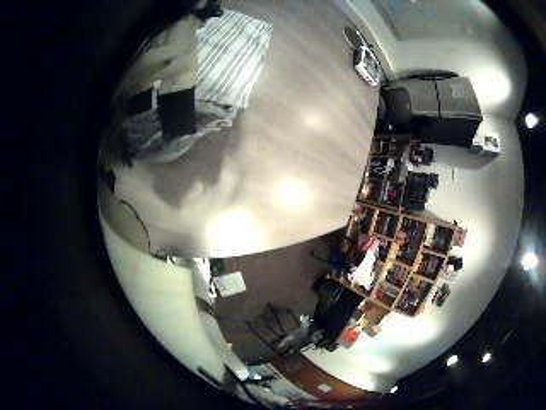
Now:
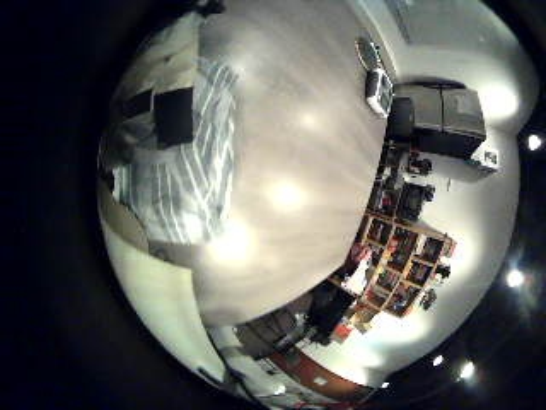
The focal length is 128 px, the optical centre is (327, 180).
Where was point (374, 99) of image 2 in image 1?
[360, 66]
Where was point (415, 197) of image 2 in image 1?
[419, 185]
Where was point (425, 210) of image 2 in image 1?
[431, 200]
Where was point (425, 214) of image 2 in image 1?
[432, 204]
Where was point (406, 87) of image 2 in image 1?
[402, 81]
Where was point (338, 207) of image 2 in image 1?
[335, 145]
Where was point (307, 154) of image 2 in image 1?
[306, 84]
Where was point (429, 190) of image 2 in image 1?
[433, 177]
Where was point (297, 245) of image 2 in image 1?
[294, 161]
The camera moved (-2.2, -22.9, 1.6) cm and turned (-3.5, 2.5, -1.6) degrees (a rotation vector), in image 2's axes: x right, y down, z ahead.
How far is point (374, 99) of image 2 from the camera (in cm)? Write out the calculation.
Same point in image 1: (360, 66)
Lens distortion: too large to triangulate
Estimated depth ≈ 37.2 cm
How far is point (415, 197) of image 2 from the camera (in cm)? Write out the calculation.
Same point in image 1: (419, 185)
Lens distortion: too large to triangulate
Estimated depth ≈ 164.1 cm
